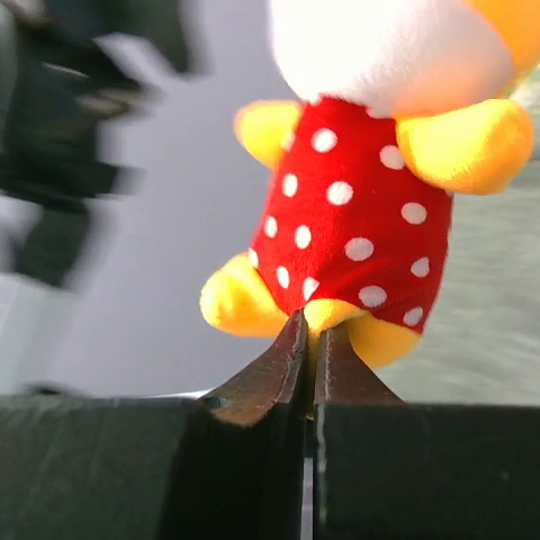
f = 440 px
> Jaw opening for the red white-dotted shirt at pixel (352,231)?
About 6.3 cm, judging by the image.
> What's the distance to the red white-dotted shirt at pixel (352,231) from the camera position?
The depth is 13.1 cm.
